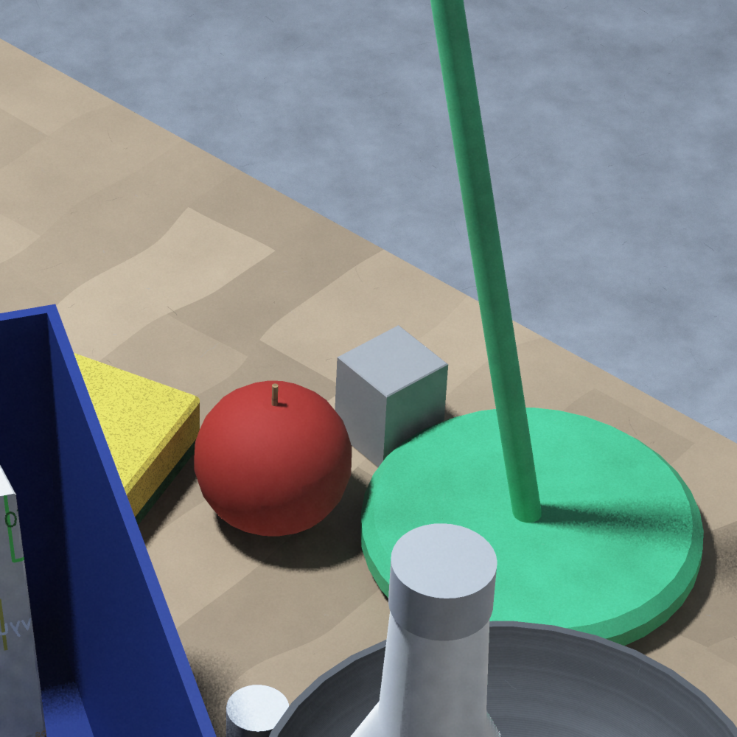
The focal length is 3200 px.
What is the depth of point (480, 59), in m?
3.020
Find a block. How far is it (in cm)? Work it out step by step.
Position in the image: (389, 392)
Endpoints: (343, 422), (437, 356)
Span in the image = sqrt((437 - 343)^2 + (422 - 356)^2) = 115 px
Physical span ≈ 5.1 cm
Distance = focal length * physical span / span in the image = 3200 * 5.1 / 115 = 141.9 cm
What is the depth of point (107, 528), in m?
1.131
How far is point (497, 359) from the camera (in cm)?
127.0
